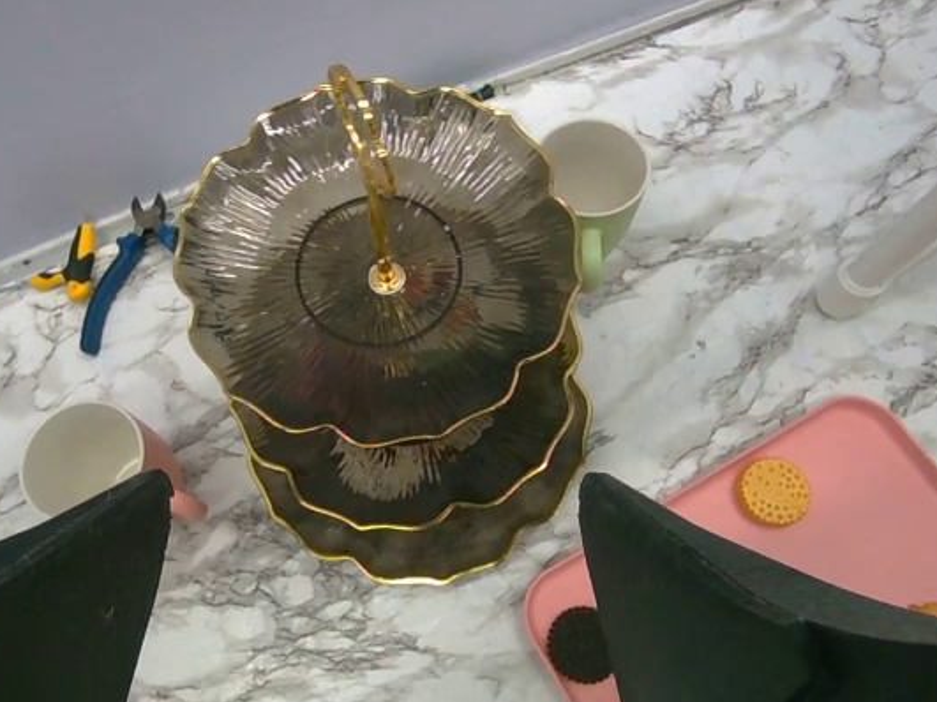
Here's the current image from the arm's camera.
1. If a robot asked for the leftmost of the yellow cookie seen at (773, 487) and the pink mug seen at (90, 445) picked the yellow cookie seen at (773, 487), did it make a mistake?
A: yes
B: no
A
2. To tow the pink mug seen at (90, 445) over to the yellow cookie seen at (773, 487), which way should the robot drag it, left or right?
A: left
B: right
B
